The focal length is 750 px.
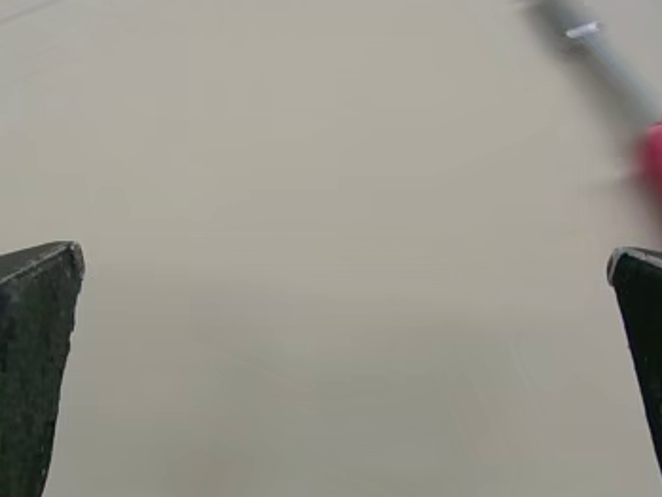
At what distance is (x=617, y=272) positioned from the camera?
0.098 metres

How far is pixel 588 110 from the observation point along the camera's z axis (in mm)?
232

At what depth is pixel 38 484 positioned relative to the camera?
0.079 metres

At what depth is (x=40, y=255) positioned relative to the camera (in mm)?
86

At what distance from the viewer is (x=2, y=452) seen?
0.069m

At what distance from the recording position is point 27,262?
0.082m

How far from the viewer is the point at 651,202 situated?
203mm
